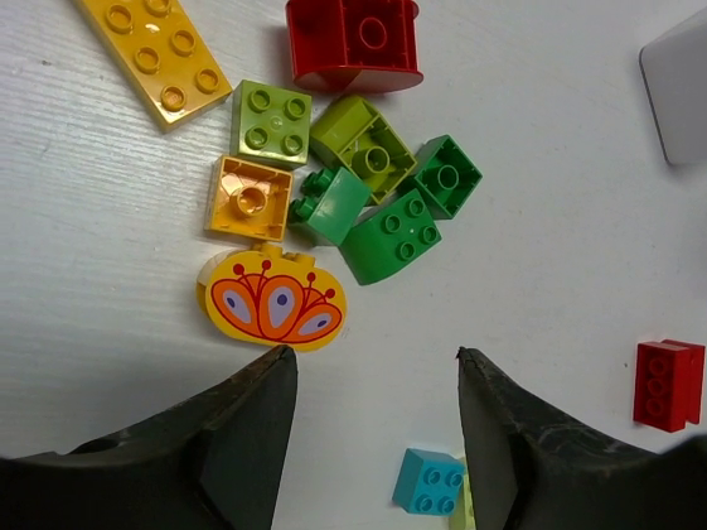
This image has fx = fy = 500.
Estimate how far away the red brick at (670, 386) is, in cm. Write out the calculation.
Physical span ≈ 5.0 cm
Endpoints: (636, 384), (702, 388)
Span in pixels = √((702 − 636)² + (388 − 384)²) = 66 px
Depth = focal length × physical span ÷ span in pixels = 500 × 5.0 ÷ 66 = 37.9 cm
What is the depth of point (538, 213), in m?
0.325
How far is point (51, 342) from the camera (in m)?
0.203
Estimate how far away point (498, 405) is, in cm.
9.6
